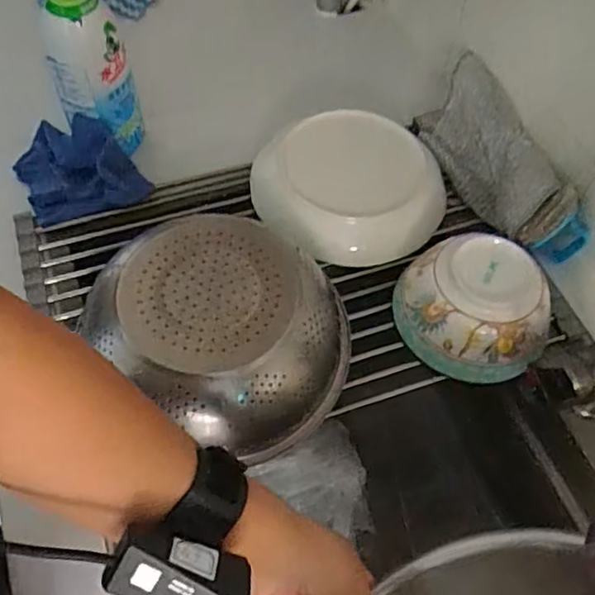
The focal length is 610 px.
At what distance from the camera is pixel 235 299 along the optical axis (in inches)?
18.59

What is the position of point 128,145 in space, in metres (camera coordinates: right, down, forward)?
(-0.178, -0.161, 0.644)

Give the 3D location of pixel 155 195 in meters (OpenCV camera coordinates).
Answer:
(-0.143, -0.103, 0.618)

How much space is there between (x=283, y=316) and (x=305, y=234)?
0.156 meters

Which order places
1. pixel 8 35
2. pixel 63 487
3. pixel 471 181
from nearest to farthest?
pixel 63 487 → pixel 471 181 → pixel 8 35

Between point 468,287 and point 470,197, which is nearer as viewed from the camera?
point 468,287

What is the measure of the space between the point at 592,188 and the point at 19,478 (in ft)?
1.689

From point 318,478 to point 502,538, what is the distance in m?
0.244

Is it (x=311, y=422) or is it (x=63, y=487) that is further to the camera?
(x=311, y=422)

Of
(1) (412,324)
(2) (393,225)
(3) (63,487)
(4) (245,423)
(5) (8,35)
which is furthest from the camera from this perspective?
(5) (8,35)

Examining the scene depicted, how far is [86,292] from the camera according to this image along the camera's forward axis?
552 millimetres

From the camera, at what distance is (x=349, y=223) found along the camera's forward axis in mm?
584

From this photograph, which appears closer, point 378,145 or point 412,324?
point 412,324

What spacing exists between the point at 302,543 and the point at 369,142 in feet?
1.297

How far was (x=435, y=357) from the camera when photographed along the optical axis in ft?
1.717

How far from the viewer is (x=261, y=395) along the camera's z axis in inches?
17.77

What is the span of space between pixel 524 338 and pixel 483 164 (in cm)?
21.8

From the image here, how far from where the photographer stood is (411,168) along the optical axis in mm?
595

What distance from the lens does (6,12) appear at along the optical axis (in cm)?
109.0

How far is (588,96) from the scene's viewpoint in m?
0.535

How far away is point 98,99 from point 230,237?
0.209 metres

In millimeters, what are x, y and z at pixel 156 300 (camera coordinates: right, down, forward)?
(-108, 2, 469)

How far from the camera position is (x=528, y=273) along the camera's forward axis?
1.674 ft
